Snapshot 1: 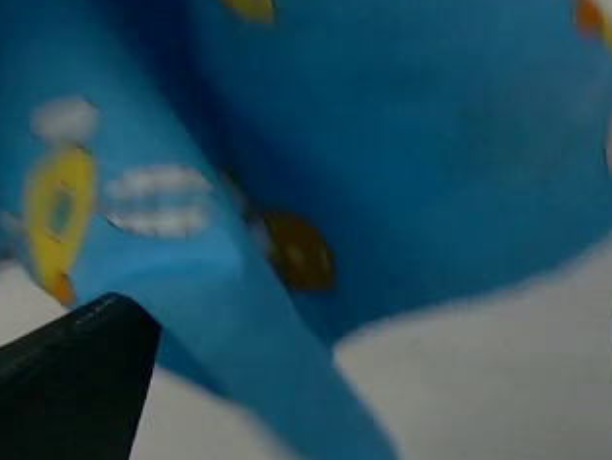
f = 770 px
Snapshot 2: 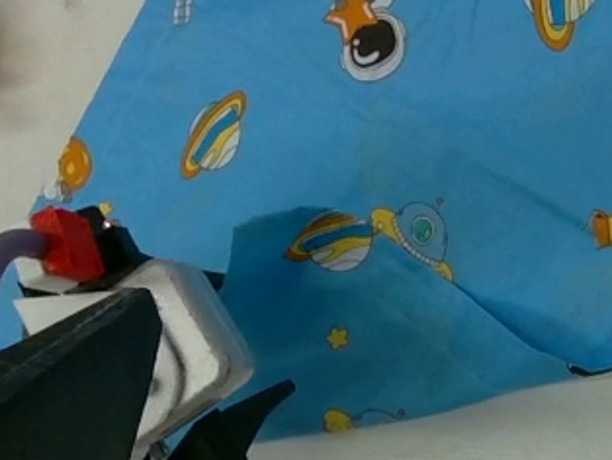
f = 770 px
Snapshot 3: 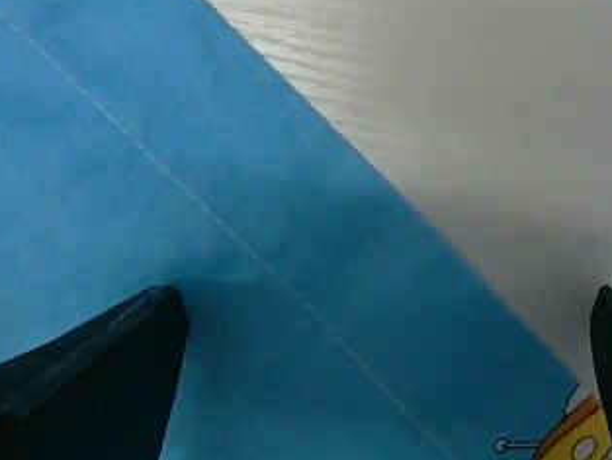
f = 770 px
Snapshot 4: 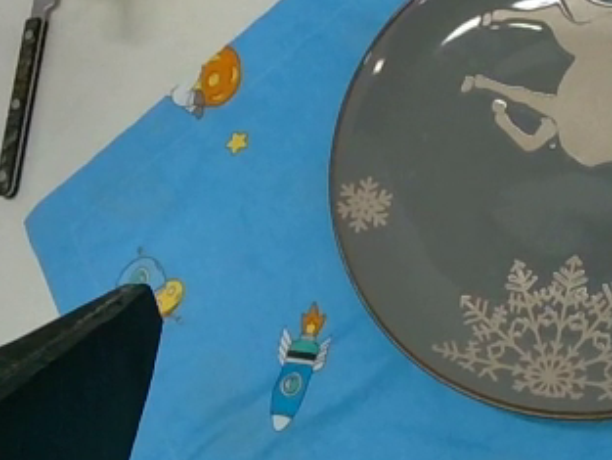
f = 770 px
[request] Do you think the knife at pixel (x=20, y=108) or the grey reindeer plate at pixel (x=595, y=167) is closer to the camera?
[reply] the grey reindeer plate
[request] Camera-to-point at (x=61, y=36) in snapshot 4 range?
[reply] Depth: 0.485 metres.
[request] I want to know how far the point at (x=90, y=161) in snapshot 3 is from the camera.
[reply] About 0.152 metres.
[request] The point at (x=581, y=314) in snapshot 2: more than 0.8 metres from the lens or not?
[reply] no
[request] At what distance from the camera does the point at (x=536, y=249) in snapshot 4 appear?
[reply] Maybe 0.314 metres.
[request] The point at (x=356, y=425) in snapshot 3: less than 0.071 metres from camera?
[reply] no
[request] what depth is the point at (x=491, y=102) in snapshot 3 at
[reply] Depth: 0.141 metres.
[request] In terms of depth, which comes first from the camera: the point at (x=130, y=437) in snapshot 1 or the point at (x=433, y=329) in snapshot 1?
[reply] The point at (x=130, y=437) in snapshot 1 sits closer.
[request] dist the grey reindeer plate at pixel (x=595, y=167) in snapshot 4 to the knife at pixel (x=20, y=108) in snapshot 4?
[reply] Best guess: 0.338 metres.
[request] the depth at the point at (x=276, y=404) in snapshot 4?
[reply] 0.361 metres or so.
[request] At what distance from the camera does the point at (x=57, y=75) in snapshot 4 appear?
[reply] It's roughly 0.478 metres from the lens.
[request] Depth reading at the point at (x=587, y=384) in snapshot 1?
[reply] It's about 0.413 metres away.
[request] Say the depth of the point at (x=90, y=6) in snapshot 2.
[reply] 0.517 metres.
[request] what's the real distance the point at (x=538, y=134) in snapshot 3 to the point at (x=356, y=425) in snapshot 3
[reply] 0.067 metres or so.
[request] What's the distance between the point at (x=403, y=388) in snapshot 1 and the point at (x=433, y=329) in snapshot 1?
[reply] About 0.040 metres.
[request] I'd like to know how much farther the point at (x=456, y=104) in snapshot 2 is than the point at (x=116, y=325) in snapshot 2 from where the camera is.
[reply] It's 0.248 metres deeper.
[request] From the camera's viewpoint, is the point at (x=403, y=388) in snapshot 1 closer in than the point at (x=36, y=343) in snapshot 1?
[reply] no
